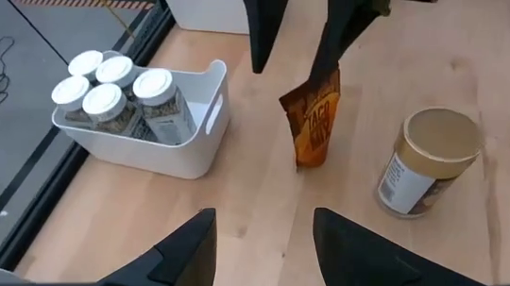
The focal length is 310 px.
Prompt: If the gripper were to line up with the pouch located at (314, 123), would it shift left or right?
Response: Right.

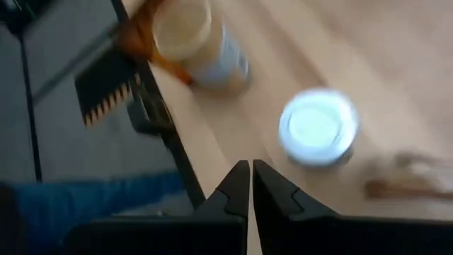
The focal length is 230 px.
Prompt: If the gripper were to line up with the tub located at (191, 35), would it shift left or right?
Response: Left.

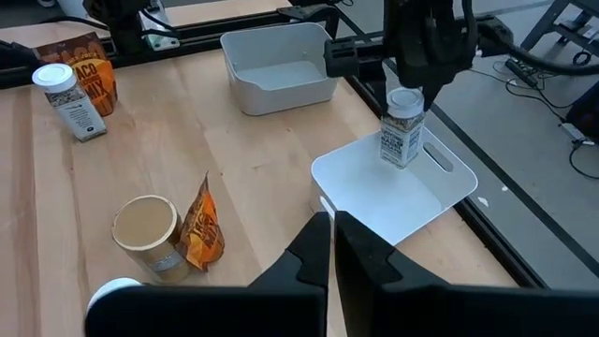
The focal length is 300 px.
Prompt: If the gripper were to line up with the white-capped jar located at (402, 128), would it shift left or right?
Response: Right.

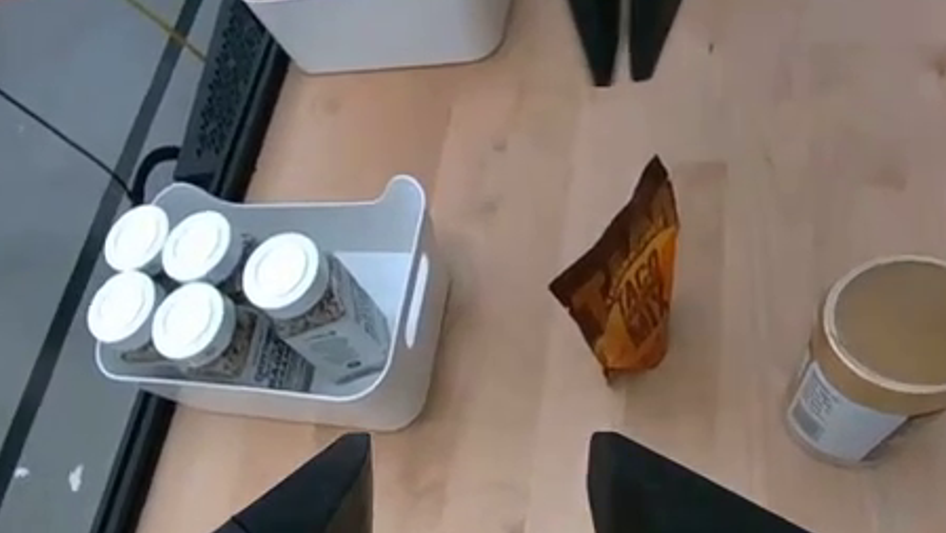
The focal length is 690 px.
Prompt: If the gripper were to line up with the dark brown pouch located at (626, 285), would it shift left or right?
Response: Right.

